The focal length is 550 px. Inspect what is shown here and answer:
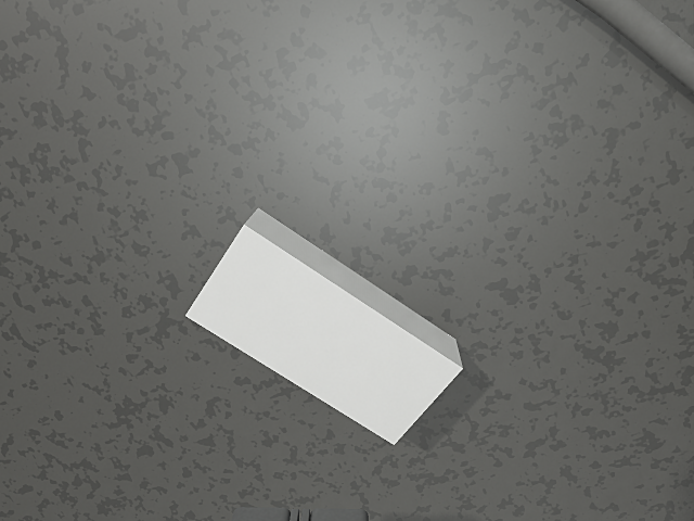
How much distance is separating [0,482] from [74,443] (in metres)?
0.03

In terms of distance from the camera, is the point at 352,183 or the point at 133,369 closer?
the point at 352,183

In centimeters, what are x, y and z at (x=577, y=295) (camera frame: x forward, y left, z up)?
(13.5, -5.7, -0.9)

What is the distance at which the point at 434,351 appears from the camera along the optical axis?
0.13 metres

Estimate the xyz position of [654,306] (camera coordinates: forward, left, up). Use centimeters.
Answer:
(13.4, -7.5, -1.1)

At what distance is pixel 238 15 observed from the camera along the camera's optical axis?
118 mm

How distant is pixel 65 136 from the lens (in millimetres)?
129

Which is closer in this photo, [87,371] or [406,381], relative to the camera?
[406,381]

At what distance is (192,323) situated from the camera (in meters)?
0.14

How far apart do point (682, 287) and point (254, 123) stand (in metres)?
0.11

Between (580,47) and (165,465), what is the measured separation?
0.15 meters

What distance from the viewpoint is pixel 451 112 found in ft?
0.40

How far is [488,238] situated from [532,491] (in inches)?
3.04

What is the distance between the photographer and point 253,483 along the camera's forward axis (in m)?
0.16

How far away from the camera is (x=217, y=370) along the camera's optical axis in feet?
0.49

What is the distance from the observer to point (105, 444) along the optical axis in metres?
0.16

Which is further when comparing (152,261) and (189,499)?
(189,499)
